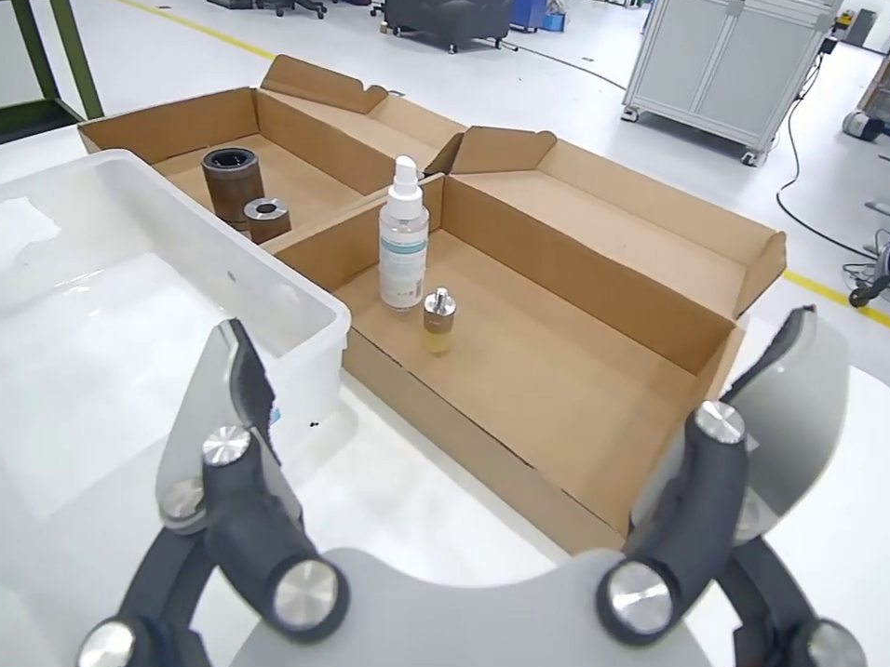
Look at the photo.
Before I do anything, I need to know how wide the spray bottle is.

Something like 1.5in.

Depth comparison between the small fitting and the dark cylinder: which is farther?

Looks like the dark cylinder.

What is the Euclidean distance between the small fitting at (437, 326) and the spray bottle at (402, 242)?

The distance is about 2.9in.

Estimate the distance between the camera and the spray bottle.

About 14.1in from the camera.

